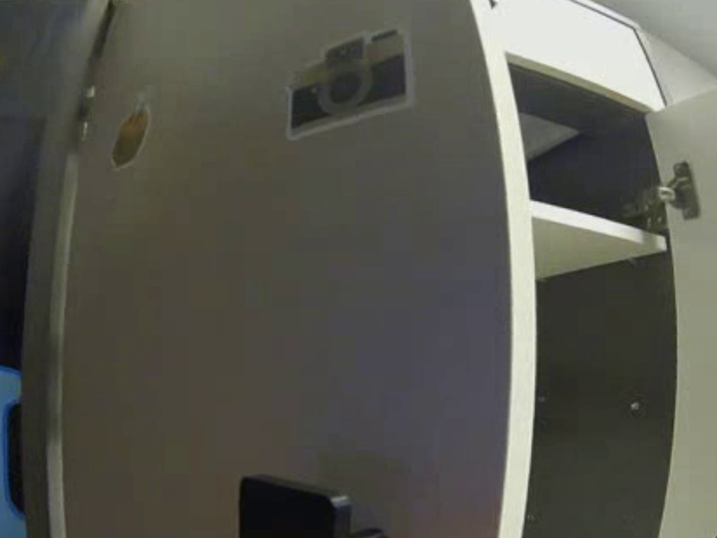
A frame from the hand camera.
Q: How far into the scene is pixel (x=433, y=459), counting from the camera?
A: Its depth is about 11.5 centimetres.
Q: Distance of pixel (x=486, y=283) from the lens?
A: Looks like 11.7 centimetres.
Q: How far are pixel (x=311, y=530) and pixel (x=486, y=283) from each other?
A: About 6.8 centimetres, straight-line.
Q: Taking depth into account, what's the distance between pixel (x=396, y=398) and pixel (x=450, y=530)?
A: Somewhere around 3.6 centimetres.
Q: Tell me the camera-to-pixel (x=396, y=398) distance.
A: I'd estimate 12.4 centimetres.
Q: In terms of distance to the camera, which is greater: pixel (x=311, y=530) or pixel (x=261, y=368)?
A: Looks like pixel (x=261, y=368).
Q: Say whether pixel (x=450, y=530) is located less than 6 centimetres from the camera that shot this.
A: no
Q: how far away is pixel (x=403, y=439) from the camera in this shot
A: I'd say 12.0 centimetres.
